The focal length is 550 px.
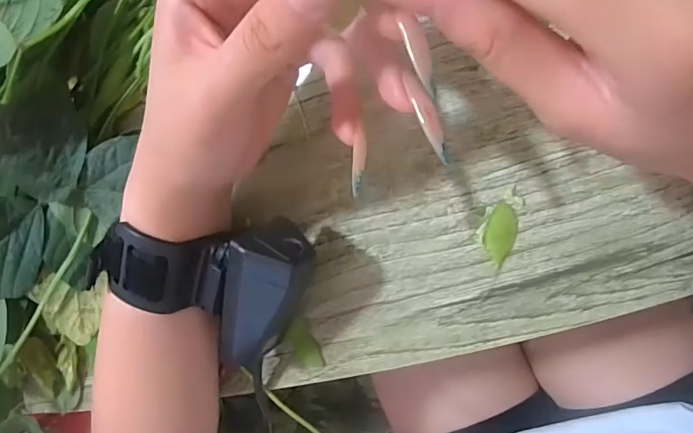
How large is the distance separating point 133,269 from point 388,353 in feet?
0.418

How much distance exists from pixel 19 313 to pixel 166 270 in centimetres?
17.8

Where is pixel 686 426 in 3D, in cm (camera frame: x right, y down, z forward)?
(26.2, 16.5, 34.3)

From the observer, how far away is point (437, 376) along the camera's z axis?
1.380ft

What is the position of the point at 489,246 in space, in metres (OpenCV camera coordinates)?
(0.064, 0.013, 0.239)

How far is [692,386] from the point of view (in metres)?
0.367

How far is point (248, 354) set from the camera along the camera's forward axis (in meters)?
0.250

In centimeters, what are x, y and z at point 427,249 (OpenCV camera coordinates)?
(3.7, 1.5, 25.2)

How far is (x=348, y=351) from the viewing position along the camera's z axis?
10.62 inches

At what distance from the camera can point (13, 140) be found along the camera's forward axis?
0.846 feet

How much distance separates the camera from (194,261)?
0.766ft

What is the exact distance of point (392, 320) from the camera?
0.261 m

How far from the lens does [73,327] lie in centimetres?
30.5

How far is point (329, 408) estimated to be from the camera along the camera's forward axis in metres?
0.943
